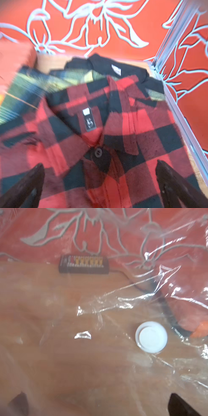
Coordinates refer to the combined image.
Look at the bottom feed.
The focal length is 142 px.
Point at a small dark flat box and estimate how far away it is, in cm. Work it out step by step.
Pixel: (82, 264)
Opposite edges: (58, 263), (108, 265)
Size in pixels = sqrt((108 - 58)^2 + (265 - 263)^2) = 50 px
True size ≈ 14.4 cm
Depth = focal length * true size / size in pixels = 142 * 14.4 / 50 = 40.9 cm
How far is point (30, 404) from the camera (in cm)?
20.5
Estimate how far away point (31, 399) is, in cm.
20.8
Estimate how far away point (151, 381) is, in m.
0.231
